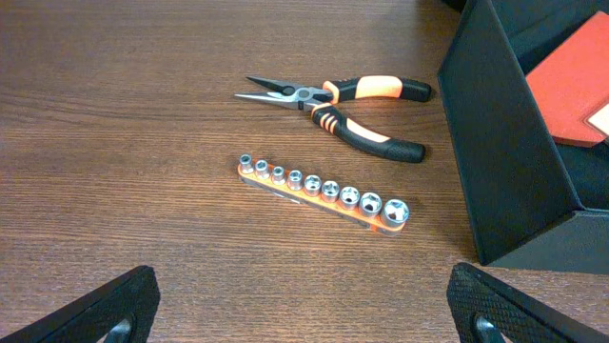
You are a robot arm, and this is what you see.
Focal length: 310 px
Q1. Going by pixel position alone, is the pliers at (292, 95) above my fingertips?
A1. Yep.

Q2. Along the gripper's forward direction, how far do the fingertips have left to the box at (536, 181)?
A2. The box at (536, 181) is 2.1 in ahead.

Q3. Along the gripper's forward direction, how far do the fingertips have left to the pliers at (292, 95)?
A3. The pliers at (292, 95) is 7.6 in ahead.

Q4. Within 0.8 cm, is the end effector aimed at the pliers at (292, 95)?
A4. nope

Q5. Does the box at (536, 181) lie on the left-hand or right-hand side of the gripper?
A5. The box at (536, 181)? right.

